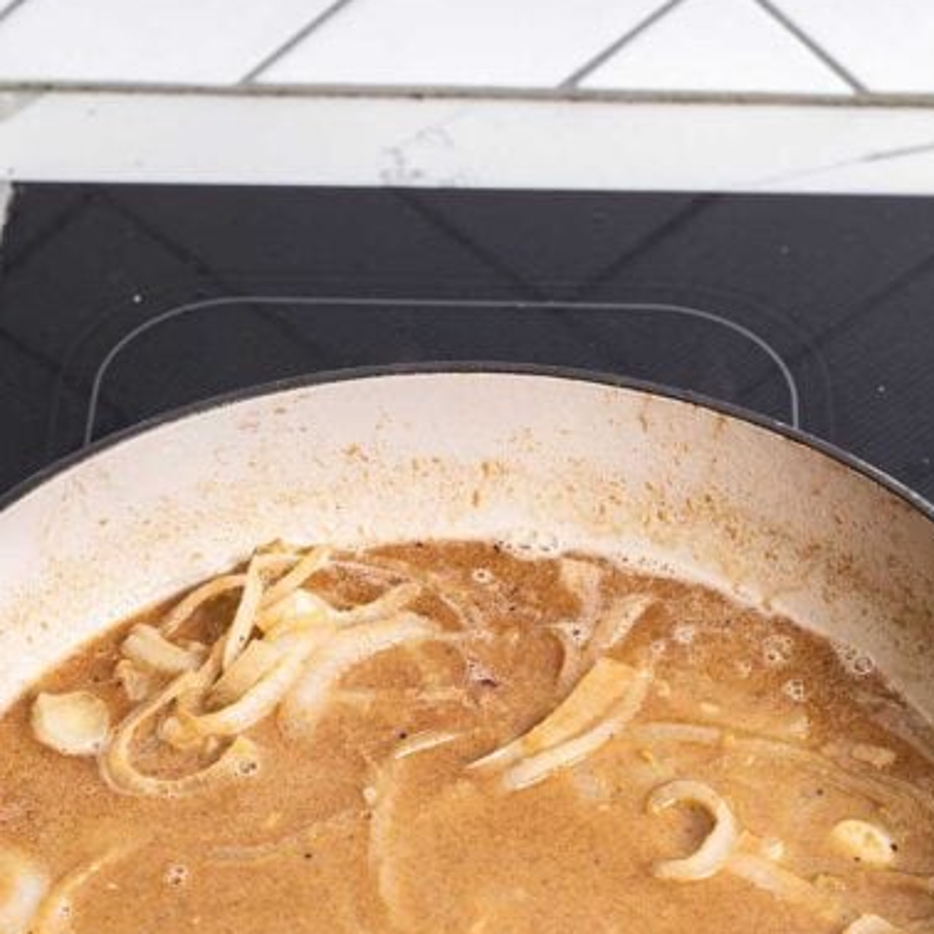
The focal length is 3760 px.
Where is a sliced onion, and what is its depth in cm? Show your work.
Location: (564, 715)
Edge pixels: (470, 769), (631, 668)
Apparent size = √((631 - 470)² + (769 - 668)²) = 190 px
True size ≈ 4.9 cm
Distance = focal length · true size / apparent size = 3760 · 4.9 / 190 = 97.0 cm
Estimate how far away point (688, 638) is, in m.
1.010
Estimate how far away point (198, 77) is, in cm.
119.3
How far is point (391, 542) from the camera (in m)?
1.038
